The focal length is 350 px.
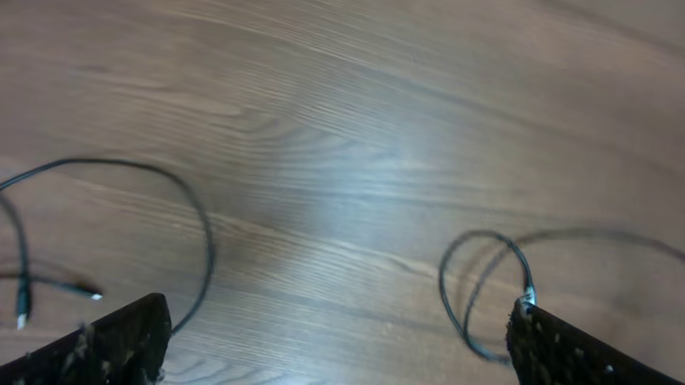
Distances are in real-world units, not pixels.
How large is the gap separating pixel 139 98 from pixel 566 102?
20.85 inches

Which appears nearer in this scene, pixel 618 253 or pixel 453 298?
pixel 453 298

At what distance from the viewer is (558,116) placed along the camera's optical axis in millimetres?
460

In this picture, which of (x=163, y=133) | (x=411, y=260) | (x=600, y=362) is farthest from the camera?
(x=411, y=260)

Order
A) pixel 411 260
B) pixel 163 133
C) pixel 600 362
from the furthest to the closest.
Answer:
pixel 411 260 > pixel 163 133 > pixel 600 362

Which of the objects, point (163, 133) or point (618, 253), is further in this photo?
point (618, 253)

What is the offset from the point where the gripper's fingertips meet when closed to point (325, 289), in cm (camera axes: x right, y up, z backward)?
(-2.0, -7.9, -31.5)

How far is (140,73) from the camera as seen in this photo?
37.8cm

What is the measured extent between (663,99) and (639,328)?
0.32m

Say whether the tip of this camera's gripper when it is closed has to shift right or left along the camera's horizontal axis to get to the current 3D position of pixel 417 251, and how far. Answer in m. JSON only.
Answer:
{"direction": "right", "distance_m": 0.092}

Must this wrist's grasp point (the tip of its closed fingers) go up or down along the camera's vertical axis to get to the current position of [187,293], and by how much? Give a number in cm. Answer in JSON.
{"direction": "down", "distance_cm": 7.8}

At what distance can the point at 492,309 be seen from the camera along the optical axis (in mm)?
445

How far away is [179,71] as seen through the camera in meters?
0.38

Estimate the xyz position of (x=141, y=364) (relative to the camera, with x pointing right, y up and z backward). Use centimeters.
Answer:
(-4.9, -4.2, -8.4)

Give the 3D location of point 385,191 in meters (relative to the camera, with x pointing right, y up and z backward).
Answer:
(0.051, 0.002, -0.422)

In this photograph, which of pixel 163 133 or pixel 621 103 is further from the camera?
pixel 621 103

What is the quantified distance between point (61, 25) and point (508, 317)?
2.039 feet

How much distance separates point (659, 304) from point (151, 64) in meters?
0.73

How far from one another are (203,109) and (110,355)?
358 mm

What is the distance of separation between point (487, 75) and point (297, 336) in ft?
1.31

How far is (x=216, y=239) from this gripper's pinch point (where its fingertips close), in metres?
0.33

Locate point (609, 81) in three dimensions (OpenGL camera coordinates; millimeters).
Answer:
(366, 154, -473)

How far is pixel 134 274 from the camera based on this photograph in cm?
37.7

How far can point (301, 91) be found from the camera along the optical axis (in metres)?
0.41

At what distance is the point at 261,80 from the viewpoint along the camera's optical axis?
399mm

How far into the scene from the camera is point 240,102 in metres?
0.40

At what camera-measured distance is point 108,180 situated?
372 millimetres
